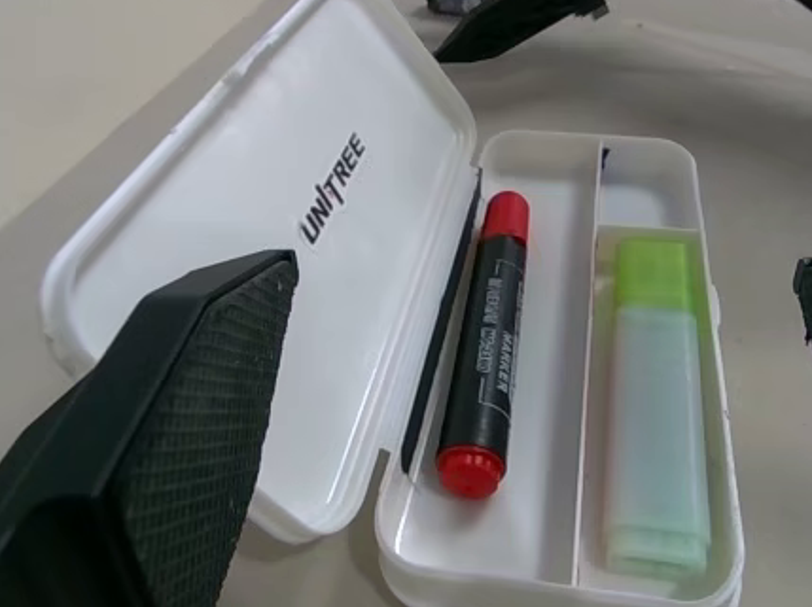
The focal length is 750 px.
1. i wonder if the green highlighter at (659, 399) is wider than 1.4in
no
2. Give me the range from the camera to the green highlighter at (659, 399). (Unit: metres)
The range from the camera to the green highlighter at (659, 399) is 0.199m.
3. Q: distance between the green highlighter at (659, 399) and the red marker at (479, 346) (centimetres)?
The vector from the green highlighter at (659, 399) to the red marker at (479, 346) has a length of 5.1cm.
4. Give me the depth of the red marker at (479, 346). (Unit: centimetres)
From the viewpoint of this photo, the red marker at (479, 346) is 20.9cm away.
